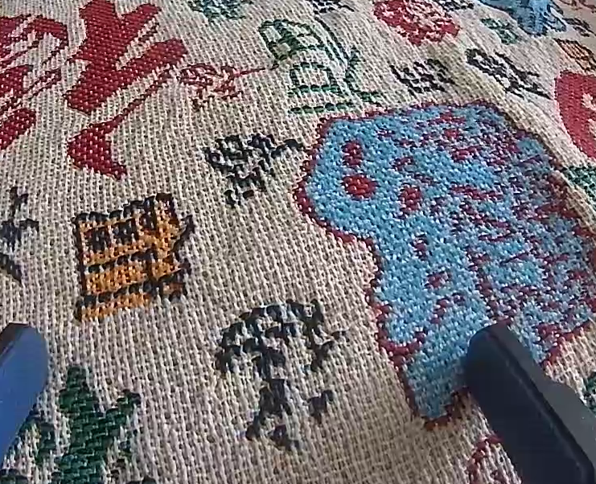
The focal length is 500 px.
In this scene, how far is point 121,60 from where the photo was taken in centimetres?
17.2

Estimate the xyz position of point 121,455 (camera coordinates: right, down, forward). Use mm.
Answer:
(-37, 47, 96)

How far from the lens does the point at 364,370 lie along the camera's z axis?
0.365 feet

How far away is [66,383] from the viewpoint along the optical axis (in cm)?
10.3

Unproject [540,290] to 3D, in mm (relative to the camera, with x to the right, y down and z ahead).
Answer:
(67, 15, 126)

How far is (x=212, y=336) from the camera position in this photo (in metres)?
0.113

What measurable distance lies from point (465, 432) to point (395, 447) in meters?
0.017

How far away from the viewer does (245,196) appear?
0.452 feet

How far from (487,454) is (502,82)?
5.45 inches

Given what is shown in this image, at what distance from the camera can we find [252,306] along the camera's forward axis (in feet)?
0.388

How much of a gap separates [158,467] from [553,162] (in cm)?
14.9

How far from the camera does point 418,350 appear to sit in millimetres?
115

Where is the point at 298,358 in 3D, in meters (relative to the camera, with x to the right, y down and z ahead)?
(0.000, 0.027, 0.112)

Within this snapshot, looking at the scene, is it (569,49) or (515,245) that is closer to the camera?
(515,245)

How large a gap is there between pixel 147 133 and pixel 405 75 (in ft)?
0.321

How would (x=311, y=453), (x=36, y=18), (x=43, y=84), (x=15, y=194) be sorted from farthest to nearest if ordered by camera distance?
(x=36, y=18), (x=43, y=84), (x=15, y=194), (x=311, y=453)

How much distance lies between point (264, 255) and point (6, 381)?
0.069 m

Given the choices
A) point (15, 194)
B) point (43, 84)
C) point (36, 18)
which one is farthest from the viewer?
point (36, 18)

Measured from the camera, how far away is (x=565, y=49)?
199mm

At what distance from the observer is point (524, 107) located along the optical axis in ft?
0.550

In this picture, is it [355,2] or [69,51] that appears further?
[355,2]
